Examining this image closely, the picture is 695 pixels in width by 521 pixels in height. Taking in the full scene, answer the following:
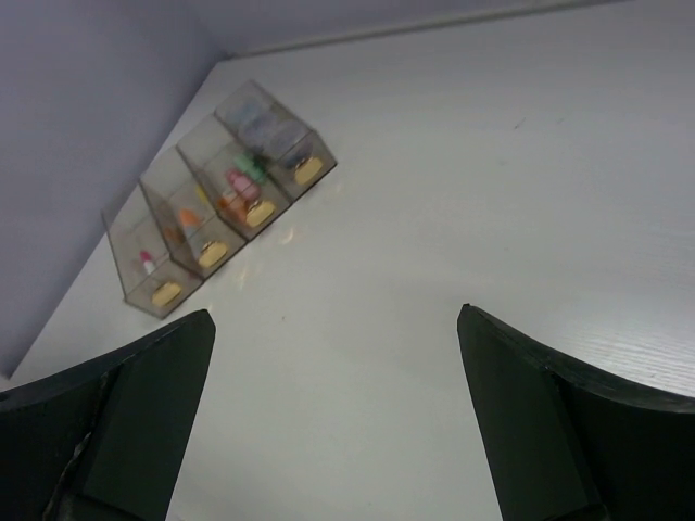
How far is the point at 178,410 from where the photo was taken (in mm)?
119

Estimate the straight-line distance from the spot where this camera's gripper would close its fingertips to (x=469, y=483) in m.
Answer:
0.25

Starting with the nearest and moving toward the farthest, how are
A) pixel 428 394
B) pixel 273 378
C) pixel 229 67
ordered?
1. pixel 428 394
2. pixel 273 378
3. pixel 229 67

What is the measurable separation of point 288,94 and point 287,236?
0.945 feet

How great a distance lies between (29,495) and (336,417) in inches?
13.88

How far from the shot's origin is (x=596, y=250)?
1.209ft

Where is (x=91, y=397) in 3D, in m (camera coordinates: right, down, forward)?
(-0.049, 0.025, 0.080)

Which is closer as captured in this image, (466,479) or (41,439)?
(41,439)

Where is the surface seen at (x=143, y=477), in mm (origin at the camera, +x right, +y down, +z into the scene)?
(-48, 50, 99)

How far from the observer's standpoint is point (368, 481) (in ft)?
1.18

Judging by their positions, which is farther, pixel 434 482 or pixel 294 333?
pixel 294 333

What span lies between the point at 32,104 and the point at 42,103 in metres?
0.01

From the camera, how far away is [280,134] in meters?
0.56

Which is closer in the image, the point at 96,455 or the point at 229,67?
the point at 96,455

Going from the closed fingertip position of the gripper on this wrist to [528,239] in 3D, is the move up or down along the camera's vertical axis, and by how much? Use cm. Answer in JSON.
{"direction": "up", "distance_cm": 4.2}

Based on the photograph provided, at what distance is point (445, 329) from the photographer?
0.39 meters

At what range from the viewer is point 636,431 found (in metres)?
0.06

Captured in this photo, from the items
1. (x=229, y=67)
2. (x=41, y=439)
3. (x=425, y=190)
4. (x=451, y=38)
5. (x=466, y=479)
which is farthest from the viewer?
(x=229, y=67)

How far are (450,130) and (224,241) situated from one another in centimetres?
30.8

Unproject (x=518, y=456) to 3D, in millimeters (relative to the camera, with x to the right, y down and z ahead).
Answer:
(39, 44, 98)

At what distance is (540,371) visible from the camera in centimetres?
8.8

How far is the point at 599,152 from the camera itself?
0.41 m

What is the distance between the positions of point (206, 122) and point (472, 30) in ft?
1.34

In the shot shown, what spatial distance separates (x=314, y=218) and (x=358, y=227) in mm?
68

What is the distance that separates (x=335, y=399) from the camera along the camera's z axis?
1.339ft

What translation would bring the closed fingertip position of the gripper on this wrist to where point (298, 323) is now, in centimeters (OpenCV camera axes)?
(-5.1, 4.7, 32.0)

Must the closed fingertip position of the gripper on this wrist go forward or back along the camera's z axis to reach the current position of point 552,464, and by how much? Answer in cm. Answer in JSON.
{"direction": "back", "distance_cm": 6.7}
